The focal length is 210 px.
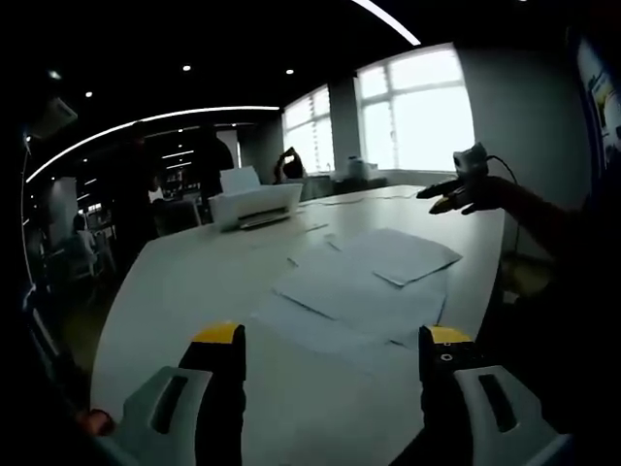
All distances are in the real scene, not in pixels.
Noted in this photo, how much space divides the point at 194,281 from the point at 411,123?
2730 millimetres

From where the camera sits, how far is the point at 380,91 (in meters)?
2.35

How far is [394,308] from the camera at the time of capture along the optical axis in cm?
26.9

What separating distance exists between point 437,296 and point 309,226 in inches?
20.47

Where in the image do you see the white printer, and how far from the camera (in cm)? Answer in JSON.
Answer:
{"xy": [254, 206], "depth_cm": 84.9}

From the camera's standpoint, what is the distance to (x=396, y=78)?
2.10m

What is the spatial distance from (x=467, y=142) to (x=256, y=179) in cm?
219.0

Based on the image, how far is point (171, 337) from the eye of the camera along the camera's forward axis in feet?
0.68

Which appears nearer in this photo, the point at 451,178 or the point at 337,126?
the point at 451,178

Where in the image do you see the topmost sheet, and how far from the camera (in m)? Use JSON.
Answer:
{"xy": [403, 255], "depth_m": 0.429}

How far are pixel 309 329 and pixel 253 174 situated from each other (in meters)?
1.03

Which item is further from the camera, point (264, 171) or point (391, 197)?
point (264, 171)

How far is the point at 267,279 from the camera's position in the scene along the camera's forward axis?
0.38 meters

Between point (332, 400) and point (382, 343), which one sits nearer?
point (332, 400)

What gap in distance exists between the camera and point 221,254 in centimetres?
52.8

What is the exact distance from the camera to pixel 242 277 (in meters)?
0.40

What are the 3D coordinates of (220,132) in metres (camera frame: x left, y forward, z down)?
(2.790, 4.344, -2.644)

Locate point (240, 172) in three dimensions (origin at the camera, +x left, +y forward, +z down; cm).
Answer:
(48.9, 103.4, -34.4)

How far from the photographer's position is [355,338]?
8.85 inches
